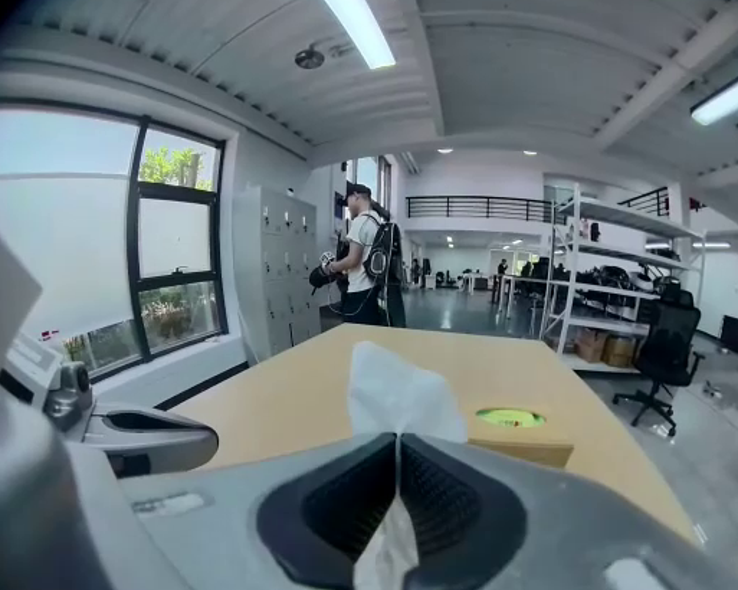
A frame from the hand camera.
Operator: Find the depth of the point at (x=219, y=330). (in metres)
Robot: 2.25 m
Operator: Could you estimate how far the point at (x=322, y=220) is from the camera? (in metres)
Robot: 3.43 m
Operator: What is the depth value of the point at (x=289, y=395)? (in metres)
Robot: 0.49 m
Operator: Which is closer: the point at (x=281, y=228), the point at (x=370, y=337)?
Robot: the point at (x=370, y=337)
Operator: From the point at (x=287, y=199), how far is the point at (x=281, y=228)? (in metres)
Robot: 0.31 m
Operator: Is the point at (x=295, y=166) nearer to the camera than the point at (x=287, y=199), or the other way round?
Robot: the point at (x=287, y=199)
